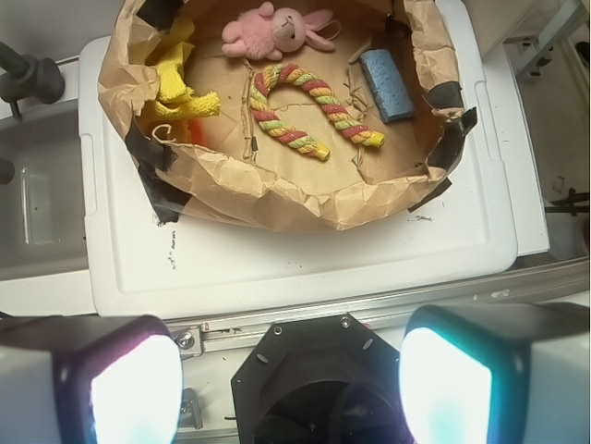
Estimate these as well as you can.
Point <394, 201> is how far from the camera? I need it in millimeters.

180 millimeters.

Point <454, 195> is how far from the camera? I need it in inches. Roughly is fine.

That's 11 inches.

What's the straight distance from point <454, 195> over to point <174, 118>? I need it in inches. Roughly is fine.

roughly 10 inches

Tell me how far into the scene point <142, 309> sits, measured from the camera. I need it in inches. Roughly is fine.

11 inches.

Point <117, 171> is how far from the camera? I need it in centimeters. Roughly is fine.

That's 30 centimeters.

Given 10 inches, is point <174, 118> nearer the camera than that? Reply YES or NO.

YES.

